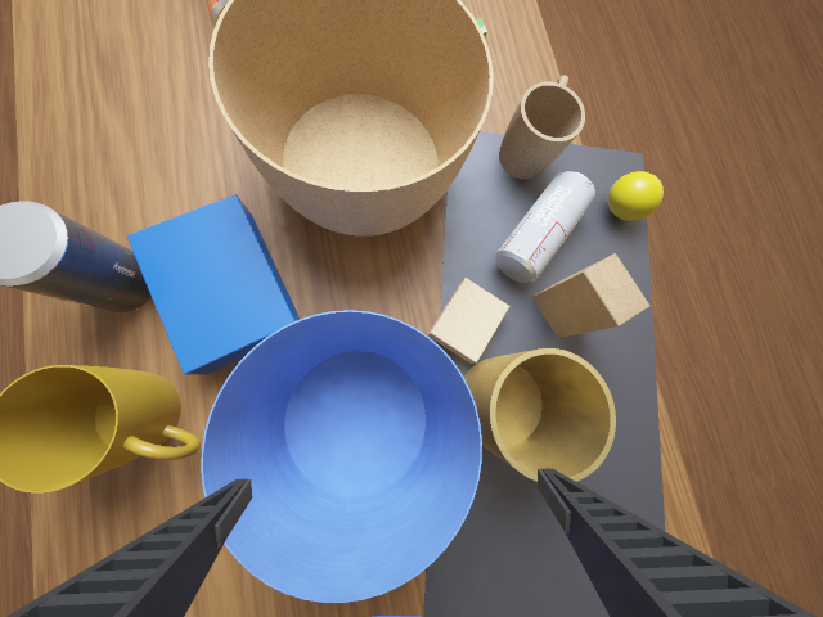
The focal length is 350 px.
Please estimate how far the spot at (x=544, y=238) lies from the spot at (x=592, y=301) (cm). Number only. 8.9
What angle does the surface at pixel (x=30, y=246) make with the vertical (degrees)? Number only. 90
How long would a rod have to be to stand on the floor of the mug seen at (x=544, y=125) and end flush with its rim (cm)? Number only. 7.8
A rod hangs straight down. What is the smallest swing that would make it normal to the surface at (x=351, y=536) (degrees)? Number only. 81
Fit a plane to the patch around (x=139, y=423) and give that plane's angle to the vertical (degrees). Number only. 2
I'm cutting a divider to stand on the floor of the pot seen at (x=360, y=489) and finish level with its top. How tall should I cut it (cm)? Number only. 13.4
